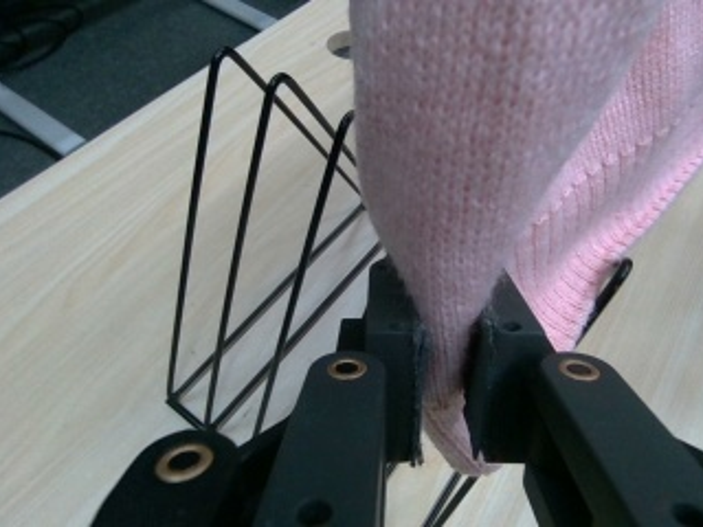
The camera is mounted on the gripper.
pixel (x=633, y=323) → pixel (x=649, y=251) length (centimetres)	6.8
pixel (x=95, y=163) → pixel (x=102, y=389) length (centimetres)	19.4
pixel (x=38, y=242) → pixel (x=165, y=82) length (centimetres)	130.4
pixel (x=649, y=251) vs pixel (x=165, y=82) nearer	pixel (x=649, y=251)
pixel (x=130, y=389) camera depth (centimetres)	29.6
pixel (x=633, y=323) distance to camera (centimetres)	30.9
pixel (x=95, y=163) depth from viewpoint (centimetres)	39.8
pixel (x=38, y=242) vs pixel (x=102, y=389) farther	pixel (x=38, y=242)
